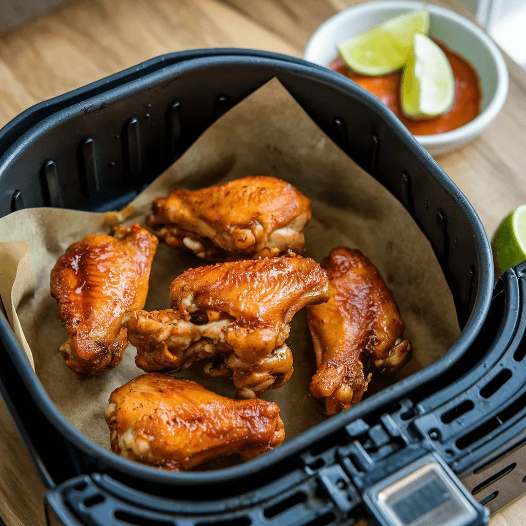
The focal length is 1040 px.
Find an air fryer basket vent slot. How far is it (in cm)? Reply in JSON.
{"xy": [285, 504], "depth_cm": 41.9}
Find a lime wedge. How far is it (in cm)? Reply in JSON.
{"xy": [384, 44], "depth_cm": 60.7}
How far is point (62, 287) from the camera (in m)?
0.500
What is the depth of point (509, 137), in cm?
60.0
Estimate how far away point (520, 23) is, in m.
0.776
